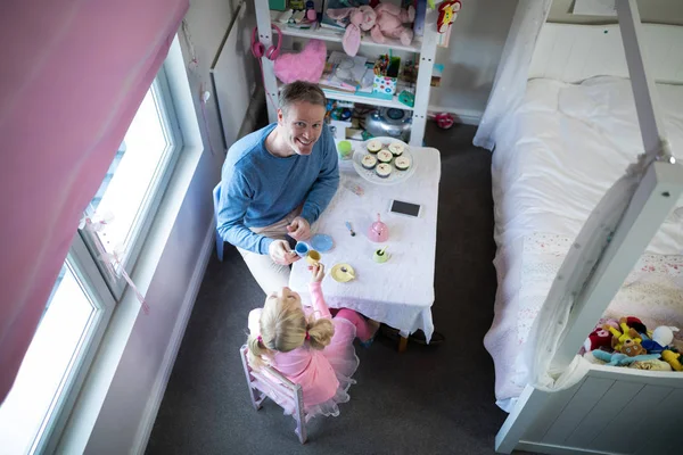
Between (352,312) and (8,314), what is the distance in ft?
4.53

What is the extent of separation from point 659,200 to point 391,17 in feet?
6.06

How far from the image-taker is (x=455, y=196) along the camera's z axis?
10.6 feet

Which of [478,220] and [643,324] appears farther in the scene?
[478,220]

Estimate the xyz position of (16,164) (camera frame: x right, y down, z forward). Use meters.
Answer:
(-0.67, -0.13, 1.20)

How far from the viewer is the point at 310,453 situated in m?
2.35

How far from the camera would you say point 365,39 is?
278 centimetres

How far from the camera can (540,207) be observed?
2643mm

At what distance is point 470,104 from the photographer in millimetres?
3514

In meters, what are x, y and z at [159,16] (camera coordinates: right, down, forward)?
(-0.56, -0.65, 1.80)

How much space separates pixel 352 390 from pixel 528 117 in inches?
64.5

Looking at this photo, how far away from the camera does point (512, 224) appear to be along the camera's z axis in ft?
8.88

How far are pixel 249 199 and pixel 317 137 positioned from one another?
38 cm

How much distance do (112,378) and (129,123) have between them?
35.9 inches

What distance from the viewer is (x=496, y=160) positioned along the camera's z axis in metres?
3.17

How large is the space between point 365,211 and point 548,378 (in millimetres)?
929

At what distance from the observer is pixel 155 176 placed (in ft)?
8.04

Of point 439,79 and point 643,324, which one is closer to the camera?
point 643,324

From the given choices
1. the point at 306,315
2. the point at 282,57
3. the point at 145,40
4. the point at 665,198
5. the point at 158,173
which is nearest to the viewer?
the point at 665,198

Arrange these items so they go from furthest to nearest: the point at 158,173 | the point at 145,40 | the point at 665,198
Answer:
the point at 158,173 → the point at 145,40 → the point at 665,198

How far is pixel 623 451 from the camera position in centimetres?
227

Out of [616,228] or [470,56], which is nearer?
[616,228]

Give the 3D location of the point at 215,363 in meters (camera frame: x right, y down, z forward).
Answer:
(-0.56, 0.60, 2.59)
